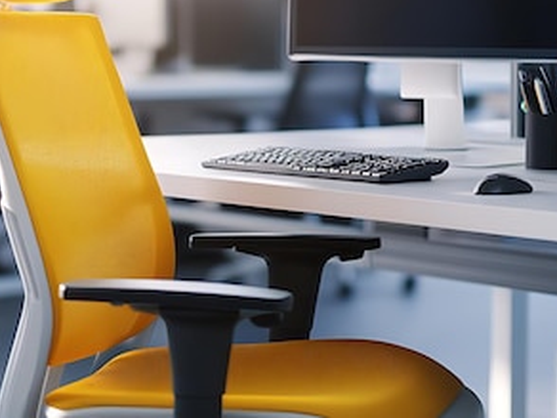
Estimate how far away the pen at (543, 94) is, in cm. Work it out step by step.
Opposite edges: (537, 78), (547, 115)
Real size across the view ≈ 5.4 cm
Size in the image = √((547 - 537)² + (115 - 78)²) = 38 px
Focal length ≈ 1510 px
Depth = focal length × real size / size in the image = 1510 × 5.4 / 38 = 214.6 cm
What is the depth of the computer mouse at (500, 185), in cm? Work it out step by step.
Opposite edges: (475, 189), (533, 189)
Real size across the view ≈ 6.8 cm
Size in the image = 533 - 475 = 58 px
Depth = focal length × real size / size in the image = 1510 × 6.8 / 58 = 177.0 cm
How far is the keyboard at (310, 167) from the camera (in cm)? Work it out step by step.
Opposite edges: (220, 156), (441, 173)
Real size across the view ≈ 29.0 cm
Size in the image = √((441 - 220)² + (173 - 156)²) = 222 px
Depth = focal length × real size / size in the image = 1510 × 29.0 / 222 = 197.3 cm
